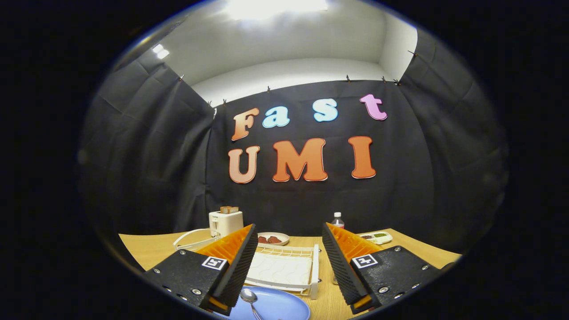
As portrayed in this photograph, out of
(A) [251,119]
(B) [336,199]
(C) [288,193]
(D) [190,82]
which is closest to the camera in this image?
(B) [336,199]

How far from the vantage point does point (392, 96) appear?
849 mm

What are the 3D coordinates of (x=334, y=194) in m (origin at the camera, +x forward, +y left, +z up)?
(0.814, -0.266, -0.190)

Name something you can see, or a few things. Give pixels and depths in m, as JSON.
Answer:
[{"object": "tray", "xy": [376, 237], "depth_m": 0.501}]

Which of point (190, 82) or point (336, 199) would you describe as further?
point (190, 82)

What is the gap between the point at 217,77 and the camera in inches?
64.37

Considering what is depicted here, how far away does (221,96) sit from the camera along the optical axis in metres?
1.403

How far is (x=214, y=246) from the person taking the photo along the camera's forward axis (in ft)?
0.262

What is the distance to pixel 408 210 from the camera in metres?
0.634

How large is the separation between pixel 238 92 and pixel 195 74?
1.085 meters

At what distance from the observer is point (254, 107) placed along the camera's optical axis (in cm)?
117.8

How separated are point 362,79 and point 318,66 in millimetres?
548

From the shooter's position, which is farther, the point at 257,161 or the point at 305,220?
the point at 257,161

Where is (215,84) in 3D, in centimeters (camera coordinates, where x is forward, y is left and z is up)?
(155.9, 104.0, 131.7)

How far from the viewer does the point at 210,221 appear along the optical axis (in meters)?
0.596

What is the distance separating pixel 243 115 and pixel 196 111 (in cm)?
46.6

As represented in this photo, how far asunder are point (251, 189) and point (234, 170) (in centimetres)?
22.8

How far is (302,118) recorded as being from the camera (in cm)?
101.0
